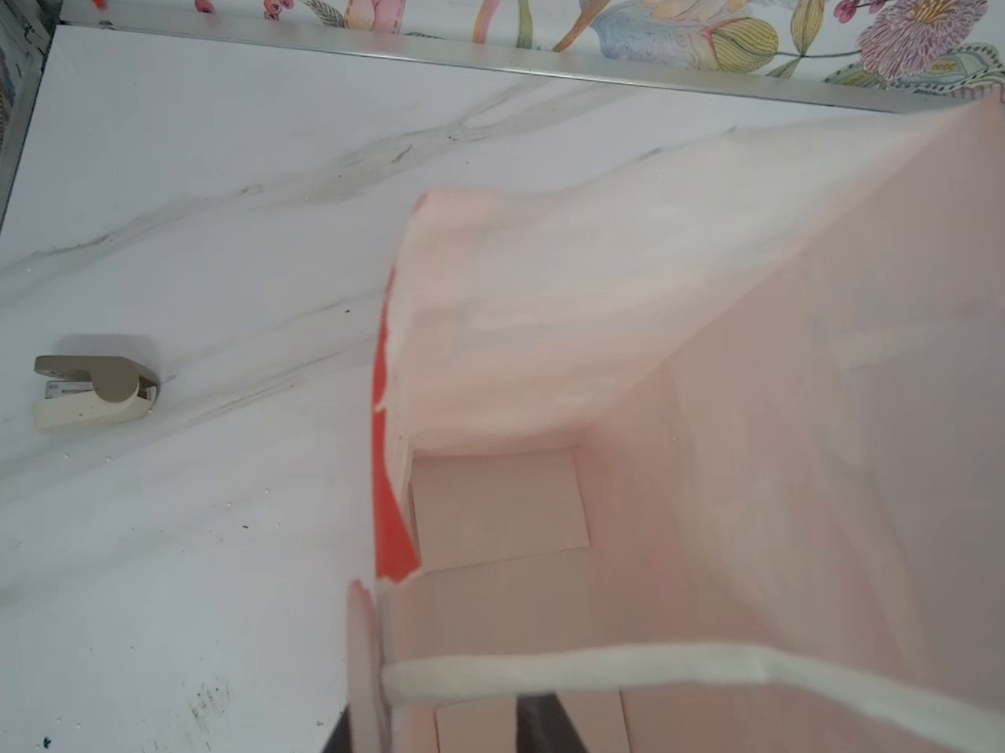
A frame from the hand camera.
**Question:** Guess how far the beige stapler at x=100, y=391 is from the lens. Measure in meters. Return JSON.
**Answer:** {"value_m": 0.306}

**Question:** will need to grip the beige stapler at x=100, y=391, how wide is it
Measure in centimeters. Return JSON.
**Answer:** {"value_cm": 3.8}

